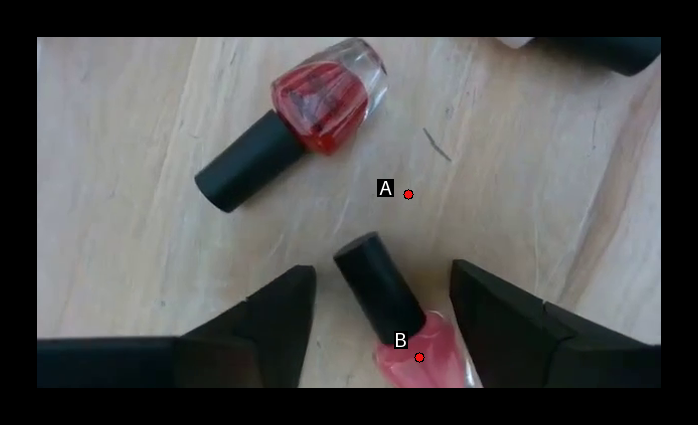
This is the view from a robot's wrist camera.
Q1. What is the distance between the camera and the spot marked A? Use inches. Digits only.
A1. 4.3

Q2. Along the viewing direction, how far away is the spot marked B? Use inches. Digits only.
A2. 3.8

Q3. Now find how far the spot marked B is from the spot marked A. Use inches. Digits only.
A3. 2.0

